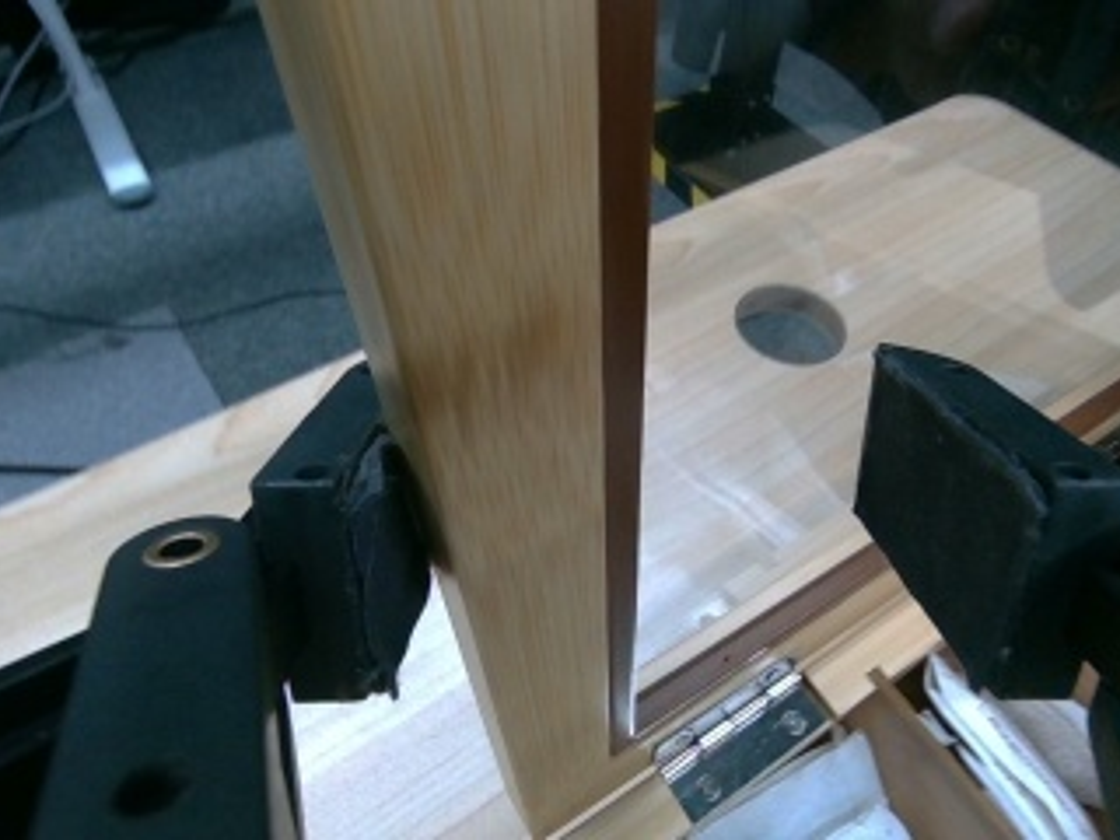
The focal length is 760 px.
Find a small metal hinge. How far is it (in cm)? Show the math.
Position in the image: (757, 726)
Edges: (672, 787), (807, 693)
Size in the image = √((807 − 672)² + (787 − 693)²) = 165 px
True size ≈ 3.6 cm
Distance = focal length × true size / size in the image = 760 × 3.6 / 165 = 16.6 cm
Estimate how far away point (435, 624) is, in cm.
24.4
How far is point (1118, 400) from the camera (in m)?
0.212
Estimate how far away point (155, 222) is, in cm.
133.3
